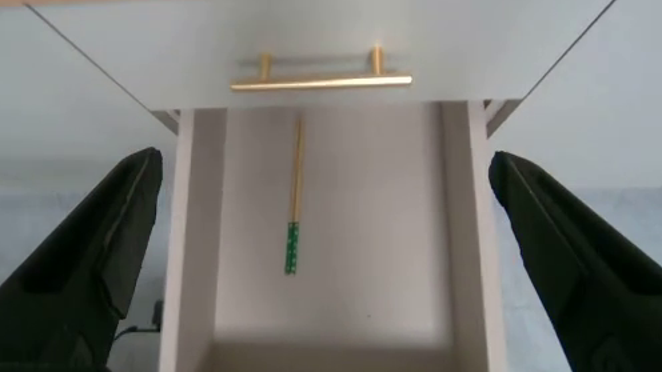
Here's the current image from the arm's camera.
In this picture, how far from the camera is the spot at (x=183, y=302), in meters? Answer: 0.490 m
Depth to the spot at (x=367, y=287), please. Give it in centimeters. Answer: 59.6 cm
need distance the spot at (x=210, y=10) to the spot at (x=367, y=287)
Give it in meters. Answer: 0.422 m
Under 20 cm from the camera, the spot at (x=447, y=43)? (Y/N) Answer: N
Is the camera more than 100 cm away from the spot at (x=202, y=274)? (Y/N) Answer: N
